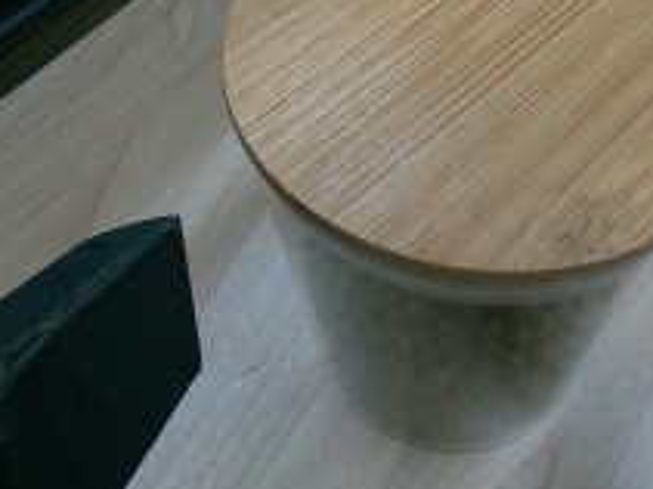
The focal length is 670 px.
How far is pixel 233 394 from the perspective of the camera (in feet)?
0.496

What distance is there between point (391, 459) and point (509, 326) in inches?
2.73

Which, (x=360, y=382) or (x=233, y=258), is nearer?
(x=360, y=382)

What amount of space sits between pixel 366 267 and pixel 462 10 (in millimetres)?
37

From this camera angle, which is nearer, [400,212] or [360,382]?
[400,212]

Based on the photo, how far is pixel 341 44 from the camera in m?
0.084

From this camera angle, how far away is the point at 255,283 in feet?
0.539

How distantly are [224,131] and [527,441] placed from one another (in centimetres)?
11.1

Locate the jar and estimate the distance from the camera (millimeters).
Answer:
(487, 147), 74 millimeters

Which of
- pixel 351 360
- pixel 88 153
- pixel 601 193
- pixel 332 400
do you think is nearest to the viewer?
pixel 601 193

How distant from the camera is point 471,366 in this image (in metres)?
0.094

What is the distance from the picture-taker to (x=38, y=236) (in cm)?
17.8

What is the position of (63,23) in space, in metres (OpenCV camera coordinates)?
(-0.075, -0.064, 0.211)

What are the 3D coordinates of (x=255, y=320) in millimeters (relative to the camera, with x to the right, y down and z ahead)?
(-15, 17, 160)

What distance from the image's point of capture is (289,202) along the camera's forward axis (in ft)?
0.251

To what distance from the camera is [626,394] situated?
14.0cm

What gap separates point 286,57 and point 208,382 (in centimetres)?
9.0

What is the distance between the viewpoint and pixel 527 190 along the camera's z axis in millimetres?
71
